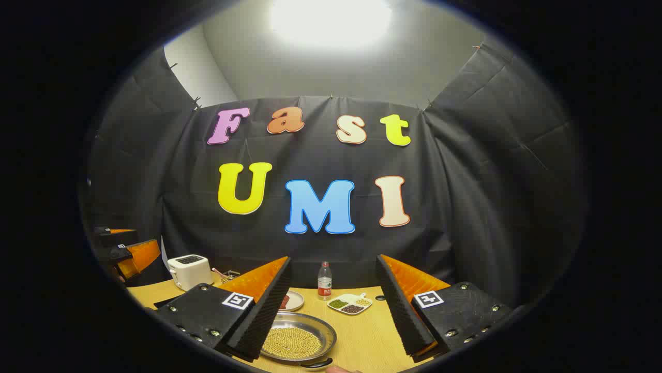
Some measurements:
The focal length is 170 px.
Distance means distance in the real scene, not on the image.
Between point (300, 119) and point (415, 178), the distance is 32.6 inches.
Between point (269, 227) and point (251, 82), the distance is 93.3 inches.
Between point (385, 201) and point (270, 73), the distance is 92.8 inches.
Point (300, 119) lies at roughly 38.7 inches from the camera.
